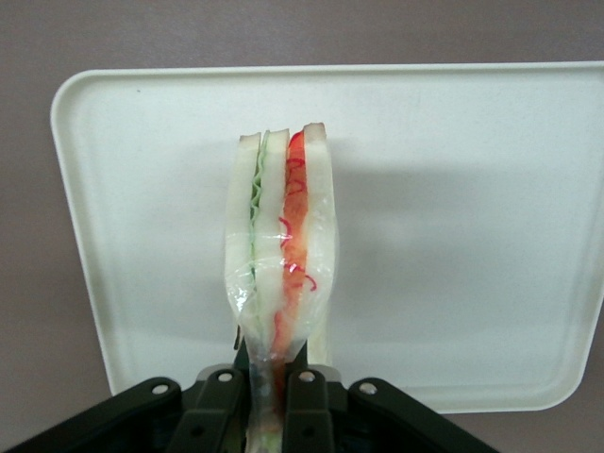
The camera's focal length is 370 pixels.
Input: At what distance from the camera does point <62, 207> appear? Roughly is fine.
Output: 25cm
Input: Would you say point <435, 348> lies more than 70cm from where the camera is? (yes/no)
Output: No
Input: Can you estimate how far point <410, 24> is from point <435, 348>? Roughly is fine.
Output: 23cm
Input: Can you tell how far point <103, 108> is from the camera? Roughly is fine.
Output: 23cm
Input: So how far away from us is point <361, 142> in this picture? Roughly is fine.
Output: 24cm
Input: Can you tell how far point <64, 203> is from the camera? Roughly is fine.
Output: 25cm
